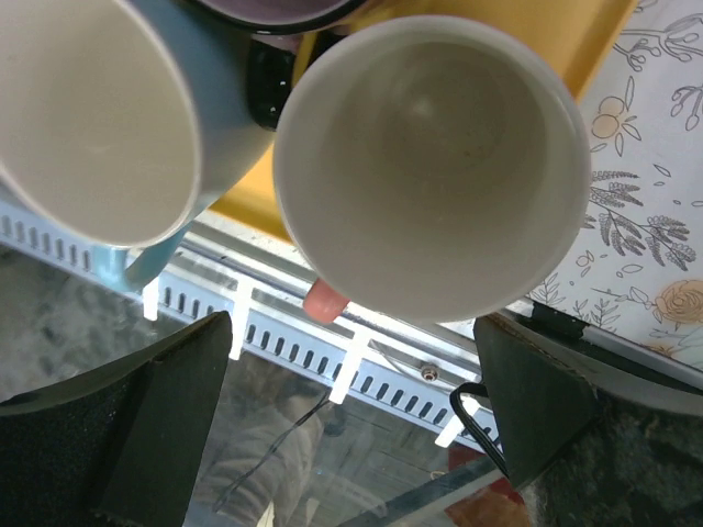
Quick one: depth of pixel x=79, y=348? 36.7 cm.
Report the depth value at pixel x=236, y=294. 28.9 cm.
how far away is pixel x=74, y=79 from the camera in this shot 14.4 cm.
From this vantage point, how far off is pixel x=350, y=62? 11.3 cm.
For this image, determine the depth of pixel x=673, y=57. 16.8 cm.
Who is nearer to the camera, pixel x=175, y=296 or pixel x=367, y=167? Pixel x=367, y=167.
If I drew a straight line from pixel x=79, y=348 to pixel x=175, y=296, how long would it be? 13.4 cm.
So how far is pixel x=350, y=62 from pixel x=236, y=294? 20.6 cm.
